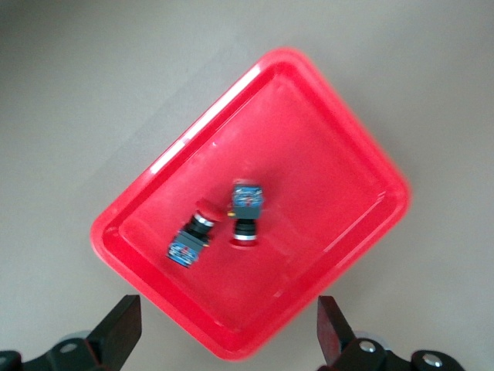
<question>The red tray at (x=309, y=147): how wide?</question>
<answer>13.0 inches, roughly.</answer>
